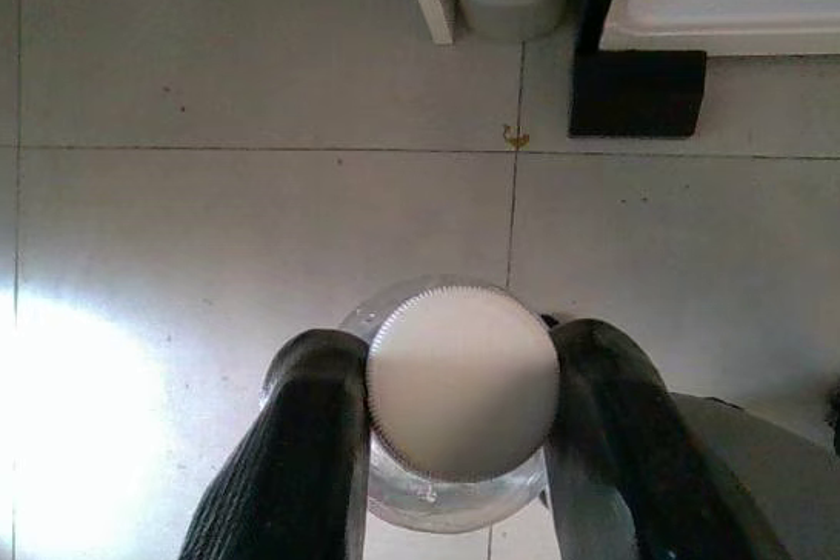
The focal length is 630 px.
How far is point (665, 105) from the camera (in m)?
0.57
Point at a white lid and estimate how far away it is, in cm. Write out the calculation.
Location: (462, 373)
Edge pixels: (462, 286), (462, 480)
Span in the image = 480 − 286 = 194 px
Actual span ≈ 2.7 cm
Distance = focal length × actual span / span in the image = 630 × 2.7 / 194 = 8.8 cm
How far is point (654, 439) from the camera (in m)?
0.07
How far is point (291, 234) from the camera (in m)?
0.67
